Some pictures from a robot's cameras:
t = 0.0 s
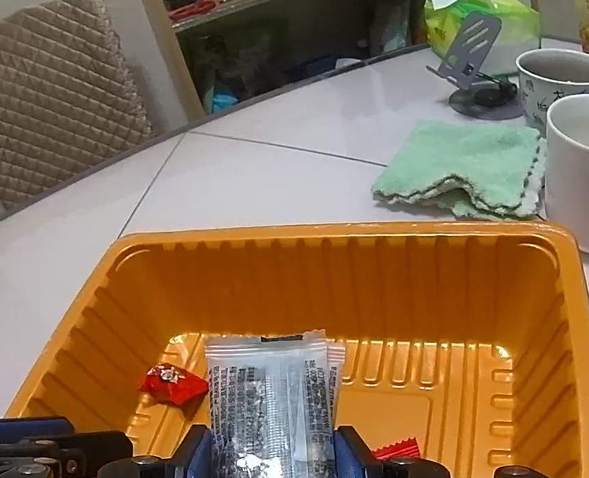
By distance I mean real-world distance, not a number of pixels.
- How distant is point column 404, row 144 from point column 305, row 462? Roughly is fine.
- 0.34 m
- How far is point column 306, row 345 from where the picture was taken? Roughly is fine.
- 0.15 m
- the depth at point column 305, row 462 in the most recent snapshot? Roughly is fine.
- 0.12 m
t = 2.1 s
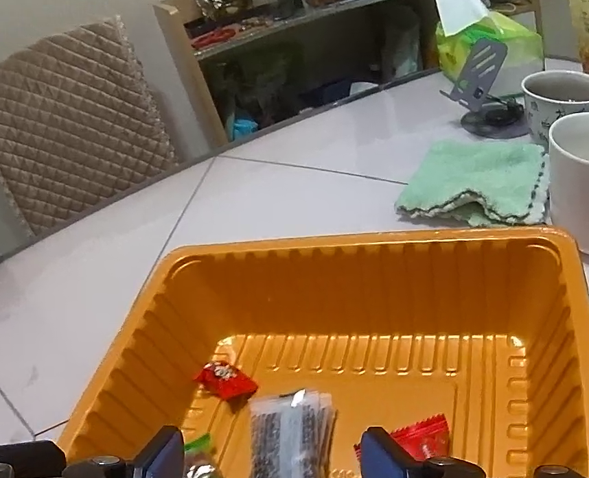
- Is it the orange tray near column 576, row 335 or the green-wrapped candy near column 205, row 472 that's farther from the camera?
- the green-wrapped candy
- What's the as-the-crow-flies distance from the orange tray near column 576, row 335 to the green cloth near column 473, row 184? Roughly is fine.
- 0.21 m
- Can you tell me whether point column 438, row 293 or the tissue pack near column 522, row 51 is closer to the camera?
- point column 438, row 293
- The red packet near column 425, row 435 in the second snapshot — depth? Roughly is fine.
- 0.25 m
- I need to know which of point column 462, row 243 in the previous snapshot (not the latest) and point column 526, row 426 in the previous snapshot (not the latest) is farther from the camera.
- point column 462, row 243 in the previous snapshot (not the latest)
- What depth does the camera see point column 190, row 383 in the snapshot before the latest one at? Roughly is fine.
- 0.28 m
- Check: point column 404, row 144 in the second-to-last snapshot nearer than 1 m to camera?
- yes
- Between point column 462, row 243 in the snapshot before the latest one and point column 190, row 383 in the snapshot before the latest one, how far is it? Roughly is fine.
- 0.17 m
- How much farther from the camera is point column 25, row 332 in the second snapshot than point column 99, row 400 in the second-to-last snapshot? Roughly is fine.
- 0.19 m
